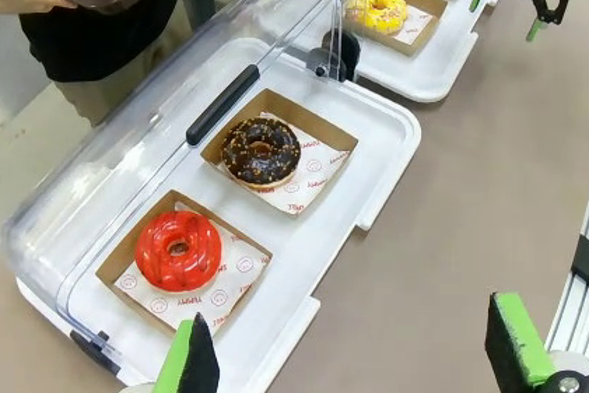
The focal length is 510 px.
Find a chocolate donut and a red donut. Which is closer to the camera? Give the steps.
Chocolate donut: at (259, 150), depth ≈ 59.5 cm
Red donut: at (179, 245), depth ≈ 52.0 cm
Compare the depths: 52.0 < 59.5
Closer: red donut
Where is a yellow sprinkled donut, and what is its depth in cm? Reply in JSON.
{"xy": [386, 10], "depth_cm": 74.3}
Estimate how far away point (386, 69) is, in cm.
70.4
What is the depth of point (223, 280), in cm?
51.5
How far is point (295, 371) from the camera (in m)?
0.485
